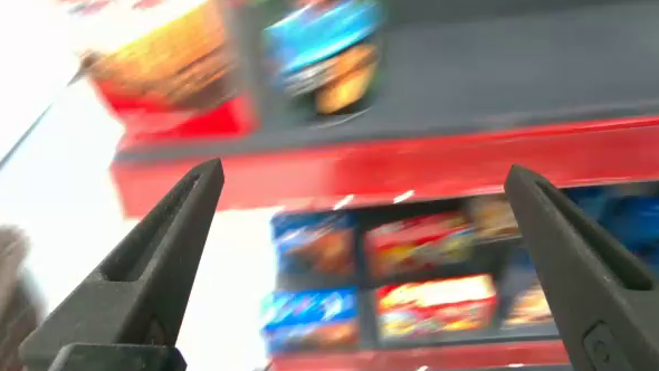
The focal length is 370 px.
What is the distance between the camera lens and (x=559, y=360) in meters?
0.50

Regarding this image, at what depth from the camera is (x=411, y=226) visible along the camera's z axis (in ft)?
1.77

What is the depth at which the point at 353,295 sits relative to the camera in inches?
18.69

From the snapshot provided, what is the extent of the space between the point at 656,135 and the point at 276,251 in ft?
1.57

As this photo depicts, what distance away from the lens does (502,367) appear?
1.681ft

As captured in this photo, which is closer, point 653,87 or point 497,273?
point 653,87

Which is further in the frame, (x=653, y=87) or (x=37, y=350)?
(x=653, y=87)

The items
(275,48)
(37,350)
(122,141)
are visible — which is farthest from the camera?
(122,141)

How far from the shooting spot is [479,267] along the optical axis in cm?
56.0

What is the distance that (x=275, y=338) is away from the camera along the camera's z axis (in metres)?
0.48

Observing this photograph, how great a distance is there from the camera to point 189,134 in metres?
0.24

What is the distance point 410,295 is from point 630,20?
351 millimetres

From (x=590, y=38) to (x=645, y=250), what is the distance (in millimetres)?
362

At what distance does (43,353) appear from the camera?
0.06m

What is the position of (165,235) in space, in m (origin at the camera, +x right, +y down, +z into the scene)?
(-0.040, 0.012, 0.089)

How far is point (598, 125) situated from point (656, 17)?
0.496ft

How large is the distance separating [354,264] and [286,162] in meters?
0.39

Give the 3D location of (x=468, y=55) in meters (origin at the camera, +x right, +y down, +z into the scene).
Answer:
(0.105, -0.098, 0.275)

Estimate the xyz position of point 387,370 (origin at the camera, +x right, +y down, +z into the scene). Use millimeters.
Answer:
(84, 268, 519)

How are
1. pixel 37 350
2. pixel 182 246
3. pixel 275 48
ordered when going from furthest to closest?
pixel 275 48 > pixel 182 246 > pixel 37 350

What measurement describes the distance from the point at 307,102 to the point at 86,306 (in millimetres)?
176

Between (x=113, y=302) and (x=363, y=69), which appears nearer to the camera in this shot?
(x=113, y=302)

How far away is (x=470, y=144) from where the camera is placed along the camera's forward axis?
22.1 cm
